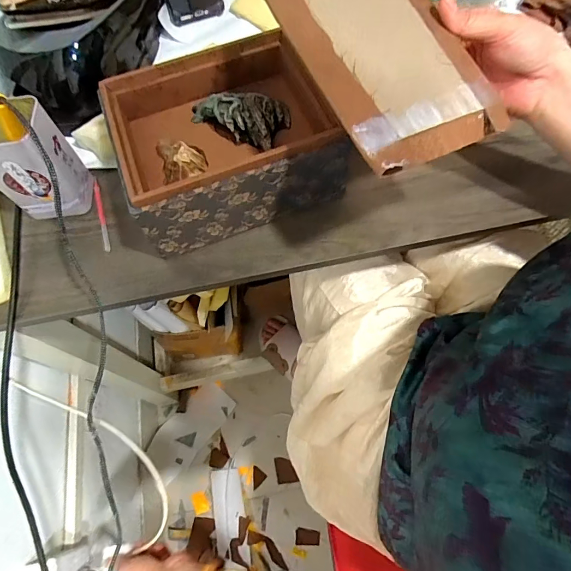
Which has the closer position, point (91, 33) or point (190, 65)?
point (190, 65)

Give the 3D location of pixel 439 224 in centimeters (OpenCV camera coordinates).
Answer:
(16.8, -6.7, 43.0)

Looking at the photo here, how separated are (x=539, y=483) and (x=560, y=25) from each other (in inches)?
24.62

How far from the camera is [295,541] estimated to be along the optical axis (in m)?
0.933

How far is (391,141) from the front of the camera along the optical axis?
281 millimetres

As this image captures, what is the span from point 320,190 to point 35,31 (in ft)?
1.195

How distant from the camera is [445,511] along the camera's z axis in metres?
0.214

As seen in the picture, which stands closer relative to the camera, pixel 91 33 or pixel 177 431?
pixel 91 33

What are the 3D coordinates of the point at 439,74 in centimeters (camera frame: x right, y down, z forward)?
(12.0, -16.4, 30.6)

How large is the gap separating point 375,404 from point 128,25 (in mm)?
624

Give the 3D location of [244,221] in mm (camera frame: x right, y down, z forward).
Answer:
(-44, -68, 422)

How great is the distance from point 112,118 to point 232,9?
0.332 meters

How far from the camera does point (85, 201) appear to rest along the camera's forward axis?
0.448m

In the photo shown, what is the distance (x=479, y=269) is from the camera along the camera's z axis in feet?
1.680

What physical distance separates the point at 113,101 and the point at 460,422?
42.5 centimetres

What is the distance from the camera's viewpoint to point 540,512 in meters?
0.174

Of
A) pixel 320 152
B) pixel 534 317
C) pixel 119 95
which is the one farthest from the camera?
pixel 119 95

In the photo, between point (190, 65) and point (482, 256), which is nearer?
point (190, 65)

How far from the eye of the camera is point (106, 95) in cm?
40.2

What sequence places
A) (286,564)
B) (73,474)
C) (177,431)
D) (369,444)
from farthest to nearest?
(177,431) > (286,564) > (73,474) > (369,444)

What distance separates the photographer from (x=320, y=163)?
382 mm

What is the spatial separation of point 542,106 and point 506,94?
0.034 meters

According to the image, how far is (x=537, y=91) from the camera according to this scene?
336 millimetres
